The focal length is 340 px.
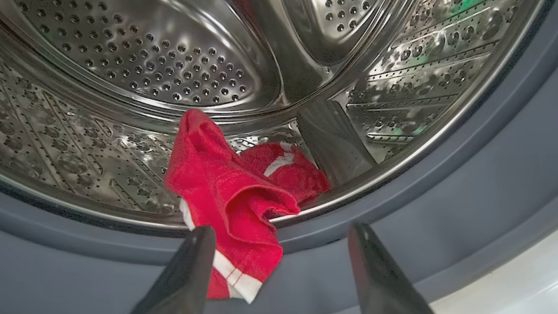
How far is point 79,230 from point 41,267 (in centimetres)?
2.9

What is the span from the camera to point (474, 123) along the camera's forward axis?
0.570ft

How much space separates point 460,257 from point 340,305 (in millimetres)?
65

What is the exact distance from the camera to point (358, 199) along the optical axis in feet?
0.679

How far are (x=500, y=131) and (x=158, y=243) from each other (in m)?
0.194

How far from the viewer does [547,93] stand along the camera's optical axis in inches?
5.68

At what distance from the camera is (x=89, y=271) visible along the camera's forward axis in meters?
0.183

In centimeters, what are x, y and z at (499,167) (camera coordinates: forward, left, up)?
(16.0, -10.7, -0.5)

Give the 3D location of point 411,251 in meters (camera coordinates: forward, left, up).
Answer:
(0.174, -0.071, -0.050)

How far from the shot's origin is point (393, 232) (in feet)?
0.610

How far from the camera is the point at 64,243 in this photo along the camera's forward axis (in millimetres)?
189

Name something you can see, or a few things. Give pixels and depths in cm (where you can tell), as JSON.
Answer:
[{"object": "drum", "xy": [123, 55]}, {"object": "red garment", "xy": [235, 199]}, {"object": "grey gasket", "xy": [475, 161], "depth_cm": 17.1}]

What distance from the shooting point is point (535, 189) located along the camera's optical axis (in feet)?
0.474

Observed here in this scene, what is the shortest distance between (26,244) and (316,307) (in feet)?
0.519

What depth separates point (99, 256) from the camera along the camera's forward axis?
0.193 metres
